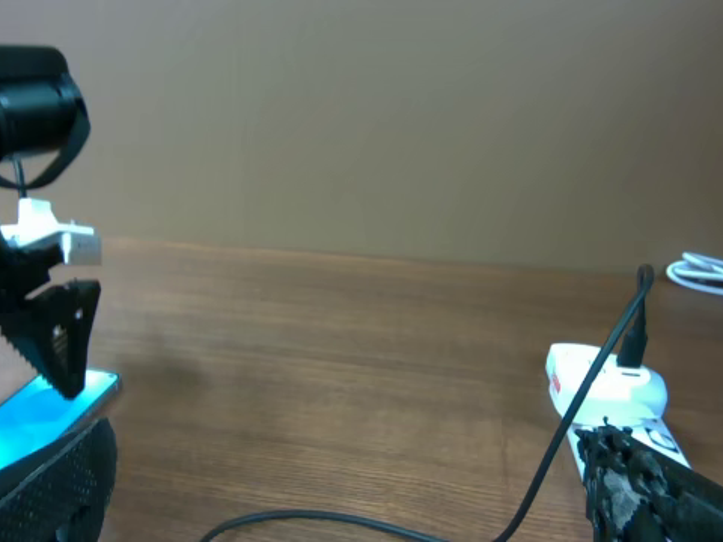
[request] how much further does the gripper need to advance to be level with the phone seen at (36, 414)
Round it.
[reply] 8in
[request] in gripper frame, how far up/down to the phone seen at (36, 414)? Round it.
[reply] down by 7in
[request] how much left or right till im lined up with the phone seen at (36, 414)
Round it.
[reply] left by 9in
